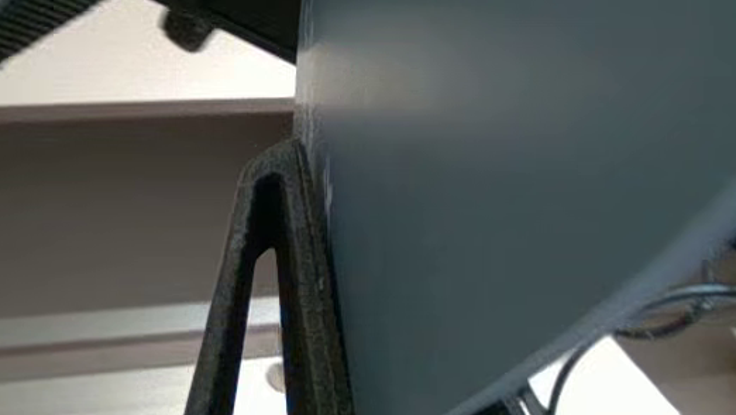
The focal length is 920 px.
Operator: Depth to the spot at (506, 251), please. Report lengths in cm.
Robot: 6.3 cm.
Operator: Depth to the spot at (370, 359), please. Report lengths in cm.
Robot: 8.7 cm.
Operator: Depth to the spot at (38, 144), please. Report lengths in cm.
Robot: 148.4 cm.
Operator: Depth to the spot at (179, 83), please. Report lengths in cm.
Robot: 100.0 cm.
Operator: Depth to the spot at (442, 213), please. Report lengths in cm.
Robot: 7.4 cm.
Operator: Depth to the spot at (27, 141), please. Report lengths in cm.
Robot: 148.1 cm.
